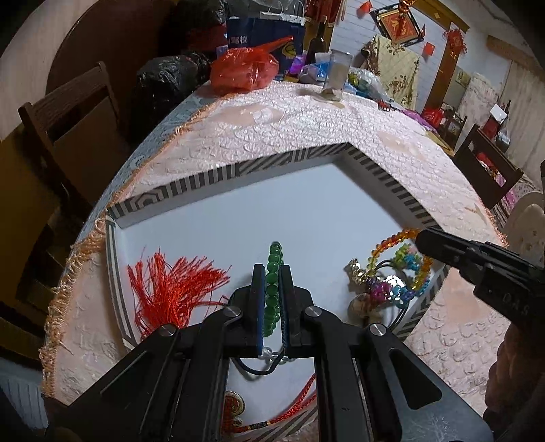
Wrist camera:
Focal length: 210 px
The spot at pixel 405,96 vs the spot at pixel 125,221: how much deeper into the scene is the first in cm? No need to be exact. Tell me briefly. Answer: It's 192 cm farther away.
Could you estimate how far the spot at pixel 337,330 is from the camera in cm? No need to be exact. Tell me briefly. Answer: Estimated at 7 cm.
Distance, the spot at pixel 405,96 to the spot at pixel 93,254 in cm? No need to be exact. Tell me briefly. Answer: It comes to 340 cm.
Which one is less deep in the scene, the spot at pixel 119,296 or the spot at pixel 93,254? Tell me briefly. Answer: The spot at pixel 119,296, it seems.
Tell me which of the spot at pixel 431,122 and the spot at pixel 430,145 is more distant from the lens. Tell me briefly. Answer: I think the spot at pixel 431,122.
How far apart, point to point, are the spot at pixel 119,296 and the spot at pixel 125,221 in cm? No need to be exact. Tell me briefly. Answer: Approximately 9 cm.
